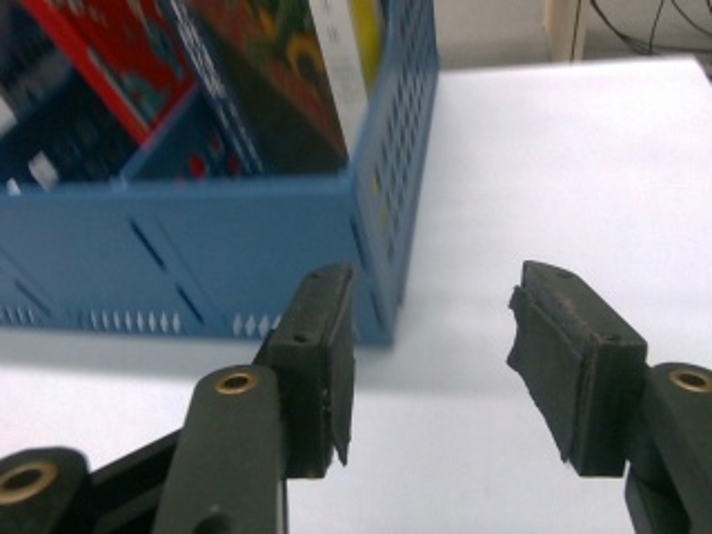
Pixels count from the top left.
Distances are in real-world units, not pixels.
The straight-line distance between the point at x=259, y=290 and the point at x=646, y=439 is 153 mm.
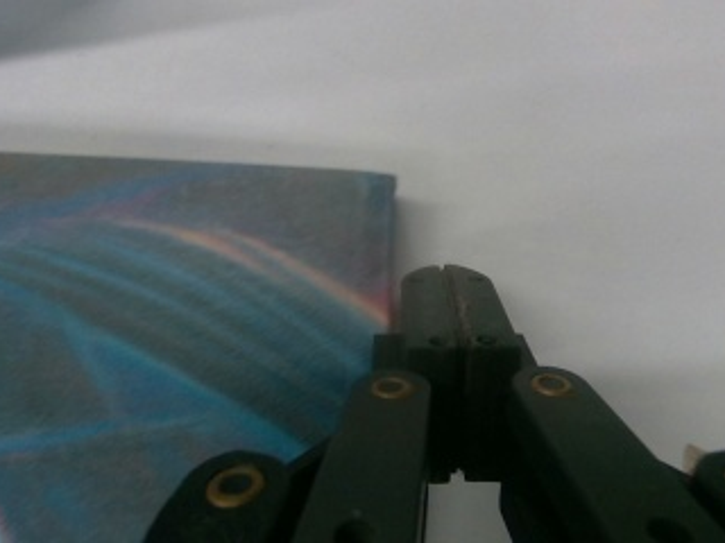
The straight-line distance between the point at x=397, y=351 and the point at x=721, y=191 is 83 mm.
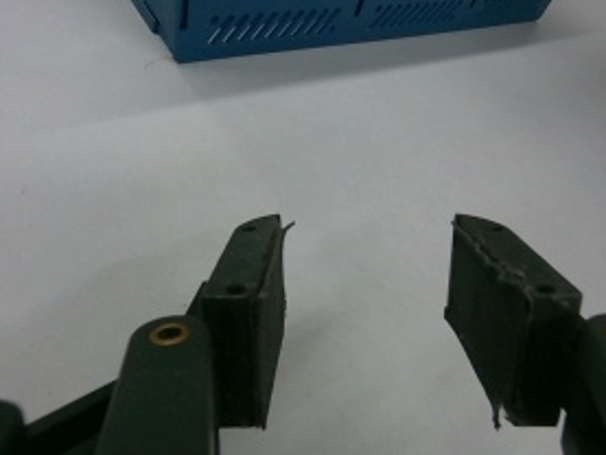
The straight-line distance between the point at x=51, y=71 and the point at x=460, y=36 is 209 mm.
